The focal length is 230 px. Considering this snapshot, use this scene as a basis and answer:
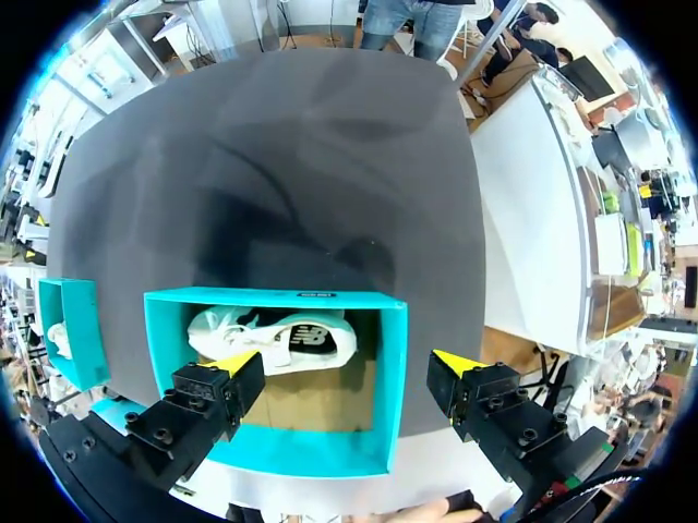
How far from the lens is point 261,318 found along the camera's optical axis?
1.038 feet

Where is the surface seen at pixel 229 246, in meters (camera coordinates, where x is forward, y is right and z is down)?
(0.388, -0.218, -0.037)

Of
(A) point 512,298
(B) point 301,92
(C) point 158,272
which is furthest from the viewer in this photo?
(A) point 512,298

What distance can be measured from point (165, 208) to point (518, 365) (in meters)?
2.055

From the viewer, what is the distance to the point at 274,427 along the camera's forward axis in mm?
374

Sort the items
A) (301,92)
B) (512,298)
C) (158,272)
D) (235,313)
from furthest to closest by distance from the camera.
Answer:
(512,298) → (301,92) → (158,272) → (235,313)

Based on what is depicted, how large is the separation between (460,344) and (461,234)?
0.743 ft

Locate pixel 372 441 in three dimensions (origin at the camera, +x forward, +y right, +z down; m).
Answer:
(0.353, 0.049, 0.341)

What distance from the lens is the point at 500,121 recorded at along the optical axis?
782 millimetres

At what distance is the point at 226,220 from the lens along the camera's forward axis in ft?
1.275

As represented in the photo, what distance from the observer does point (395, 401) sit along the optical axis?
0.268 metres

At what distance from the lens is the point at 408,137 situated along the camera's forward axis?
1.379 ft

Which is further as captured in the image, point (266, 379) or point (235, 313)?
point (266, 379)

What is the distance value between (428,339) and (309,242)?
0.946 feet

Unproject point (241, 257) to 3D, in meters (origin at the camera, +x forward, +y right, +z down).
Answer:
(0.389, -0.192, -0.017)

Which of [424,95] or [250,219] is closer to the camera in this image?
[250,219]

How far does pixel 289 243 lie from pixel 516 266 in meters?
0.954

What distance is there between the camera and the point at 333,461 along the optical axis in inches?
11.55

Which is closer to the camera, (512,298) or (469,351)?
(469,351)

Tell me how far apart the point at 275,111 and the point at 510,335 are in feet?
5.606

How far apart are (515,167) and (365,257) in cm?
91.2

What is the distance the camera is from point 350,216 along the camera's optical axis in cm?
40.6

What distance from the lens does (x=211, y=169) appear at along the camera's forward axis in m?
0.387
